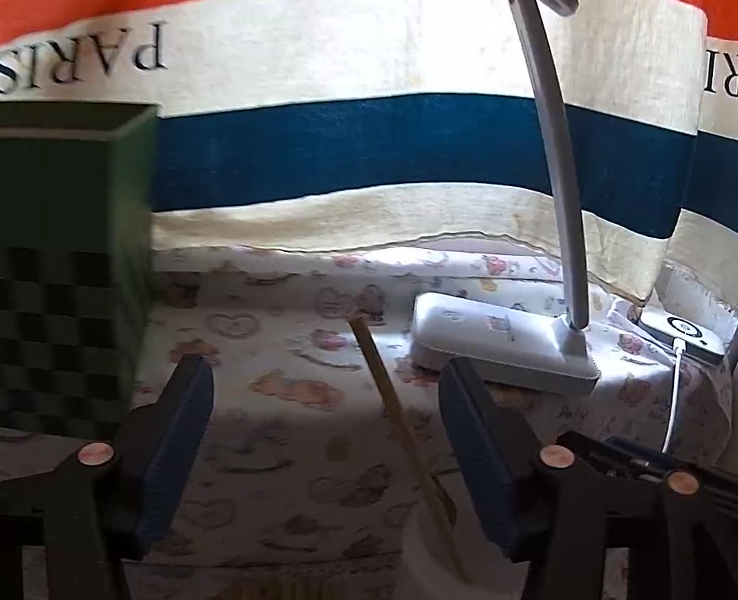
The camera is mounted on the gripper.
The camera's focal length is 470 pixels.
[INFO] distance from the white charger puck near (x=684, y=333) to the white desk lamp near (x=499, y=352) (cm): 23.5
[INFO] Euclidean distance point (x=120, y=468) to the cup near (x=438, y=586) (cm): 18.8
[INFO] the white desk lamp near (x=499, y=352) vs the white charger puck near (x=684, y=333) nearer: white desk lamp
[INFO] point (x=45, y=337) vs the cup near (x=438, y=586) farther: cup near (x=438, y=586)
